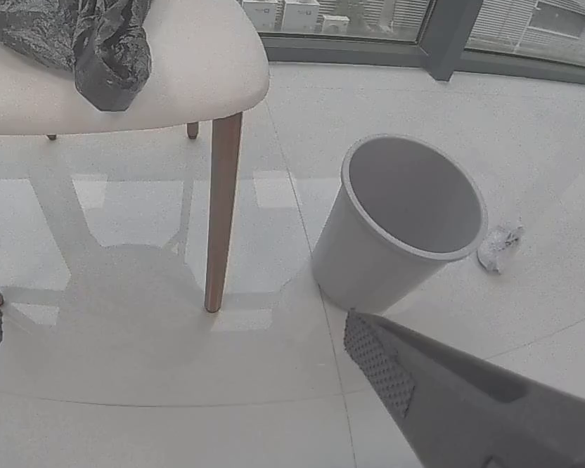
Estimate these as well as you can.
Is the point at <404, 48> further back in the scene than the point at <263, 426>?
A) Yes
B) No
A)
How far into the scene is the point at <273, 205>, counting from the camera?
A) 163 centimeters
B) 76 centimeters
B)
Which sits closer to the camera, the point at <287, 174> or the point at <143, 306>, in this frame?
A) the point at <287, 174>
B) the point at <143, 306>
B)
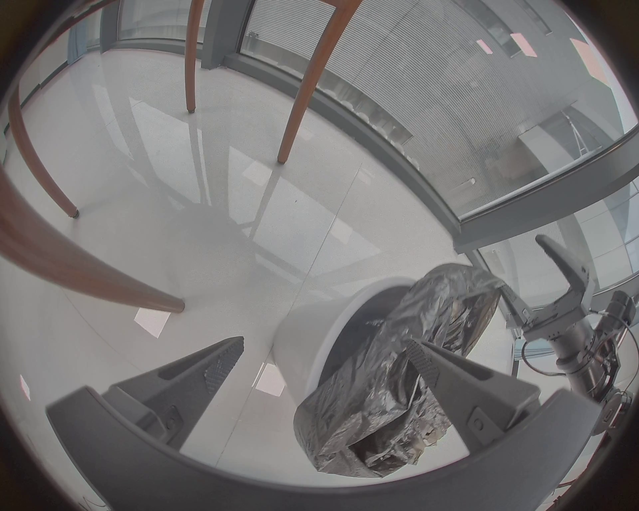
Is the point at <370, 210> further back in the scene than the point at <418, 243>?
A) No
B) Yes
A)
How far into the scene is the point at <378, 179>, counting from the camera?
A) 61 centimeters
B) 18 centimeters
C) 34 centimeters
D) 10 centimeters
A)
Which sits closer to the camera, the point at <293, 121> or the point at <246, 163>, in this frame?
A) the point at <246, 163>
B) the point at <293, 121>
B)
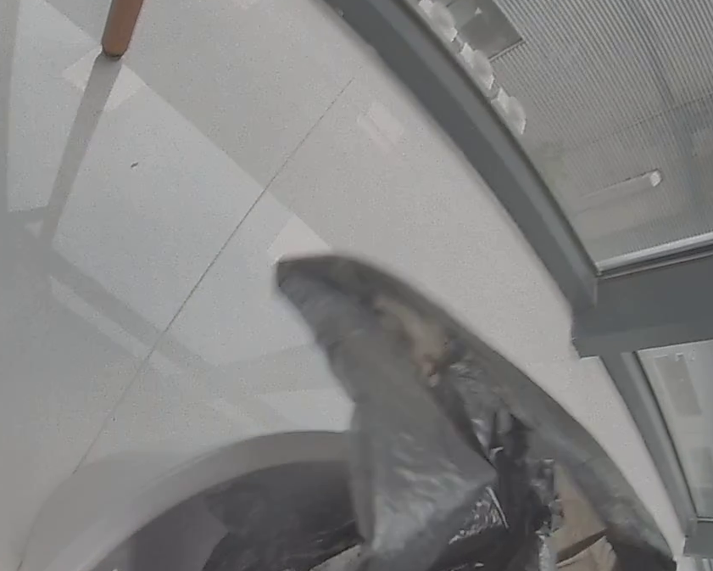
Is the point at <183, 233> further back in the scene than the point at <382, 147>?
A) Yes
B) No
B)
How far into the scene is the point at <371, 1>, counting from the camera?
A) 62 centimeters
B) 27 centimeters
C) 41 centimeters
A)
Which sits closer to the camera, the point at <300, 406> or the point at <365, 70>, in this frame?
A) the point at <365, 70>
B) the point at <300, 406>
B)
